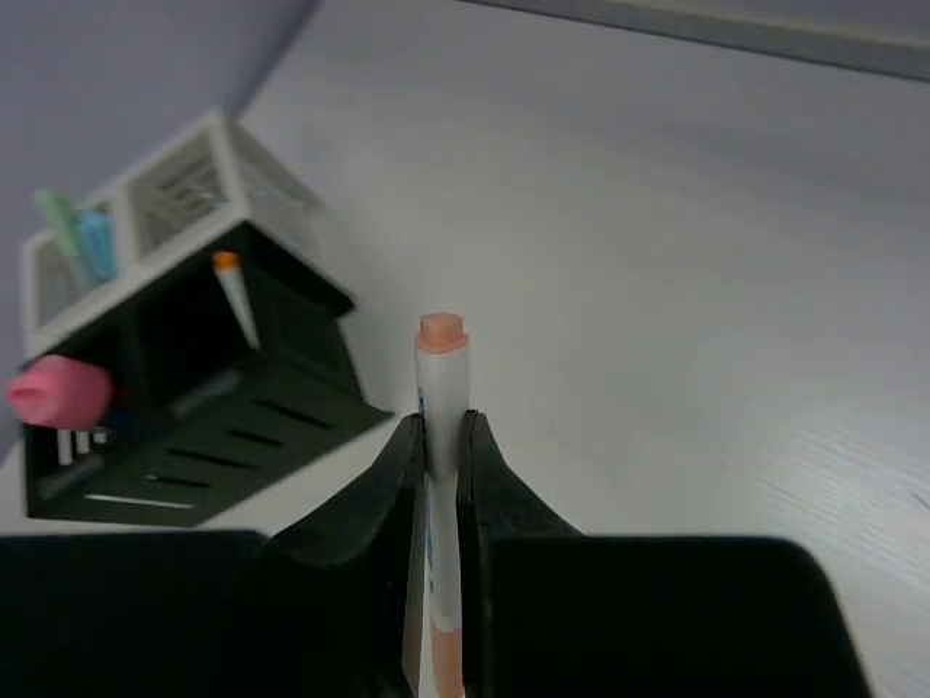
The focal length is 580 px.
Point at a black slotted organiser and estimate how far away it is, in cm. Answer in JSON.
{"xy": [227, 418], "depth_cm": 31.6}
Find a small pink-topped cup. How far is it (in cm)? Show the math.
Position in the image: (63, 393)
Endpoints: (54, 428), (65, 358)
Apparent size = sqrt((65 - 54)**2 + (428 - 358)**2) = 71 px
True size ~ 4.1 cm
Depth = focal length * true size / apparent size = 580 * 4.1 / 71 = 33.5 cm
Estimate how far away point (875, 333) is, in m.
0.317
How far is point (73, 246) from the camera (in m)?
0.388
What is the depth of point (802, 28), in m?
0.413
